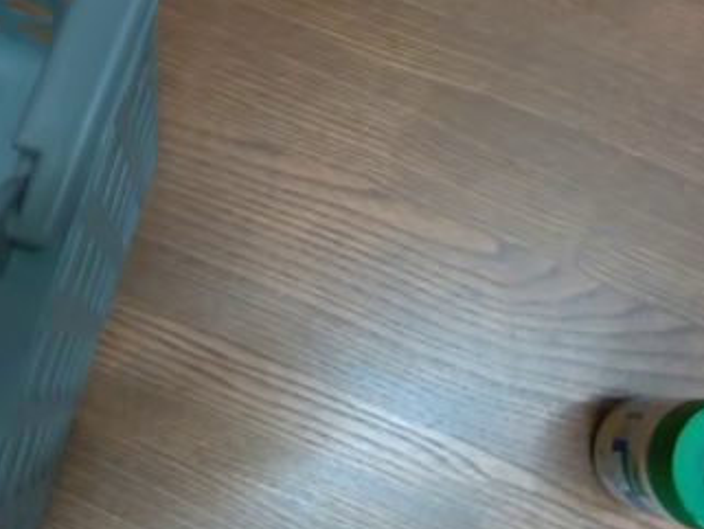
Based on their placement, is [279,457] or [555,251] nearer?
[279,457]

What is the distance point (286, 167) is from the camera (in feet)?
1.438

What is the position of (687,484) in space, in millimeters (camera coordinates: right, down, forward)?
(134, 88, 293)

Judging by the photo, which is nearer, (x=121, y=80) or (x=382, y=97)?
(x=121, y=80)

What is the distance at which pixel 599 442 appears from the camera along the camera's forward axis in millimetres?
420

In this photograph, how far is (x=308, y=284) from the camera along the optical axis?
428 millimetres

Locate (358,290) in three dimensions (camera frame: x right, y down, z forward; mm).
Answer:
(3, 16, 431)

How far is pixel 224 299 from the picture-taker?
16.51 inches

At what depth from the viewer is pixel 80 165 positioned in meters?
0.144

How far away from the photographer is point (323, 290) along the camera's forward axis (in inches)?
16.86

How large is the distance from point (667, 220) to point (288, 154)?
24.4cm

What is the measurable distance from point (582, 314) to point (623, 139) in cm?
11.9

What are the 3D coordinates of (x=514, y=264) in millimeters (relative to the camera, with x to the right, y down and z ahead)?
(99, 0, 448)

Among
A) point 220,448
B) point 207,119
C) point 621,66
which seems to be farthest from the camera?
point 621,66

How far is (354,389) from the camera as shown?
42.1 cm

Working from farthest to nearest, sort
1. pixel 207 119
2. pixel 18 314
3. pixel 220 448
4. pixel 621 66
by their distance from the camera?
pixel 621 66
pixel 207 119
pixel 220 448
pixel 18 314

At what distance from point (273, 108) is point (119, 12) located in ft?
0.976

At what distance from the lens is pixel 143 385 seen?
0.404 m

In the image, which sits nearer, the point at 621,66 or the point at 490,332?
the point at 490,332

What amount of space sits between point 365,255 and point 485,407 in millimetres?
115

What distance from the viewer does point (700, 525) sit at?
9.3cm

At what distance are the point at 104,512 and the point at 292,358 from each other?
0.449 feet

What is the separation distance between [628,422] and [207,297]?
0.785 feet
